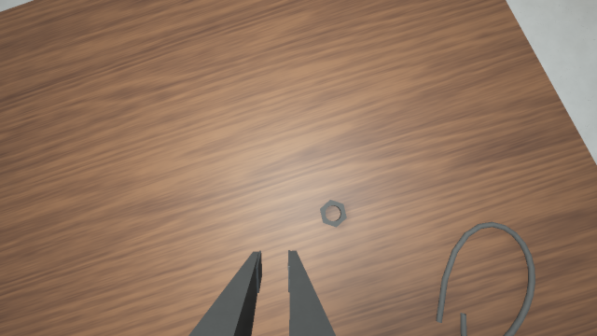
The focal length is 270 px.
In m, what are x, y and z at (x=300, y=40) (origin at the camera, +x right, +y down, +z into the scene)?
(0.004, -0.200, 0.418)

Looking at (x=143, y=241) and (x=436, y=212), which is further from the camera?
(x=143, y=241)

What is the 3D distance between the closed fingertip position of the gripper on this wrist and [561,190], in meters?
0.413

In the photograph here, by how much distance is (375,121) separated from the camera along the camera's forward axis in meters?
0.386

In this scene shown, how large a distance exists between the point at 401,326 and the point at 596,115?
1577 millimetres

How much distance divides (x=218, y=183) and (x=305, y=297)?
312 millimetres

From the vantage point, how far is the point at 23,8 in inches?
18.58

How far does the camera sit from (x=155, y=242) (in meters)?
0.381

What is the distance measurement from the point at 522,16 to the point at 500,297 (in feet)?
5.244

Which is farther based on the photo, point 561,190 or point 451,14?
point 451,14

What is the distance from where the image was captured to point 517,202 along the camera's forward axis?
1.154ft

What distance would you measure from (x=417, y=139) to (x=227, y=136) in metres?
0.275

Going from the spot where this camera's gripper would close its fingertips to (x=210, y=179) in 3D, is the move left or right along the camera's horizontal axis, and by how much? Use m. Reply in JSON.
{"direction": "left", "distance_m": 0.117}

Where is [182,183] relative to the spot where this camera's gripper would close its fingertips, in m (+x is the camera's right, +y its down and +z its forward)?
(-0.159, -0.029, 0.246)

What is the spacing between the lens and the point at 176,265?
0.373 meters

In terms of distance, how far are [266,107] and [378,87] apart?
0.556 feet

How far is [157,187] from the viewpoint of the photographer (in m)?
0.395

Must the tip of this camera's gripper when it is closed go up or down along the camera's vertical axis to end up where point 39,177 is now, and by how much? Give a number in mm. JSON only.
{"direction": "up", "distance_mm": 37}

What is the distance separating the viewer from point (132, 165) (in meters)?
0.404

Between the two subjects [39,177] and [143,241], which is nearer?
[143,241]

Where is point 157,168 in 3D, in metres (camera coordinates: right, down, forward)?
(-0.211, 0.001, 0.400)

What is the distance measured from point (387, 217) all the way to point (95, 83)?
50.3 centimetres

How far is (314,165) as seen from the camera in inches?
15.02

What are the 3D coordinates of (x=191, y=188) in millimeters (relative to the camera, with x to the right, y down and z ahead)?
(-157, 29, 390)

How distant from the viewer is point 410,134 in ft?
1.241
